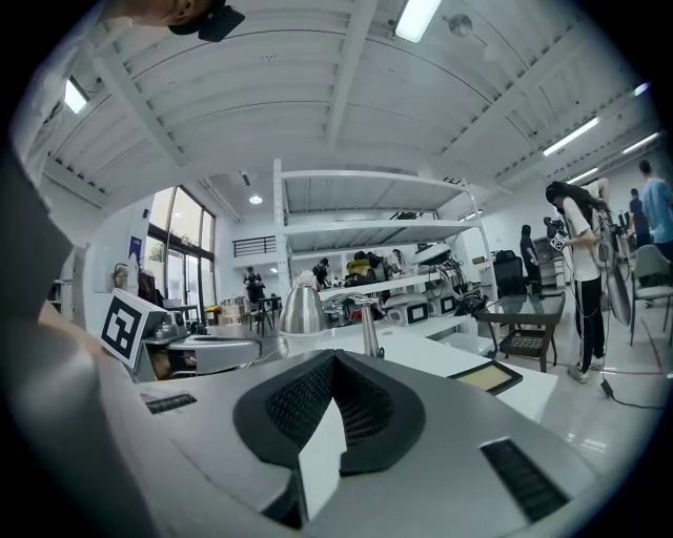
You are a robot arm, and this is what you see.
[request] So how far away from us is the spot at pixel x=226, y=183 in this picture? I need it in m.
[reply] Roughly 4.159 m.
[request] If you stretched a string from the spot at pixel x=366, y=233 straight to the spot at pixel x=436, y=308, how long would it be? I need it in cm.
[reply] Roughly 88.1 cm.
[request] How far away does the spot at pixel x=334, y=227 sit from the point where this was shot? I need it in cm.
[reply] Roughly 94.8 cm.
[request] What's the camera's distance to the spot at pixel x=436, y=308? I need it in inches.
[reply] Roughly 47.9 in.
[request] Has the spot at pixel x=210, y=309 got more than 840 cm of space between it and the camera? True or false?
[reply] False.
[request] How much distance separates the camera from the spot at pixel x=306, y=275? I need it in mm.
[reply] Roughly 1037 mm.
